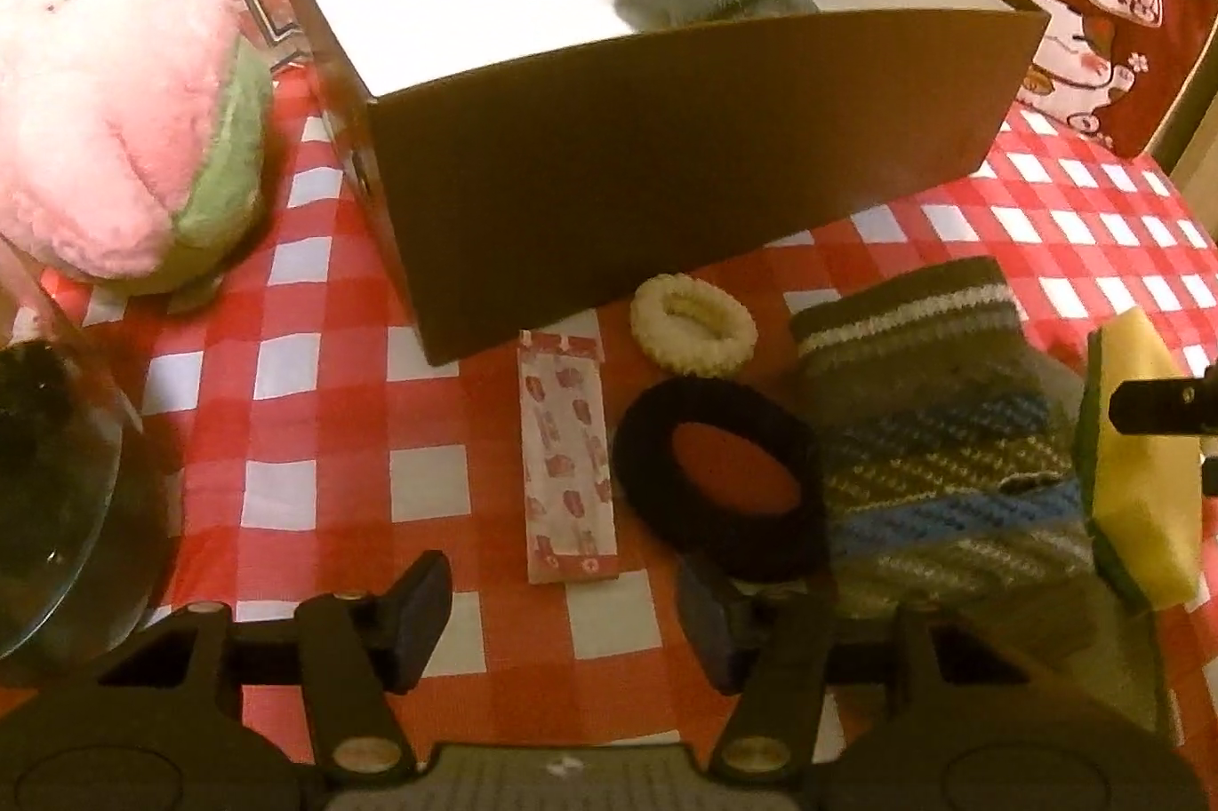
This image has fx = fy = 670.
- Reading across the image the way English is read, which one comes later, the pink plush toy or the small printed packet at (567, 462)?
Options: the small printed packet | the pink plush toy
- the small printed packet
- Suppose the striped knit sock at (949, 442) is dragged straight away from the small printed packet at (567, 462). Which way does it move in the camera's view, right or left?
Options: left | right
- right
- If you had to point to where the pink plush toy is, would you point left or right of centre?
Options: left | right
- left
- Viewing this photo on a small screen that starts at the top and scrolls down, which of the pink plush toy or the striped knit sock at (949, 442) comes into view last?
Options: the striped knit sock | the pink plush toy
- the striped knit sock
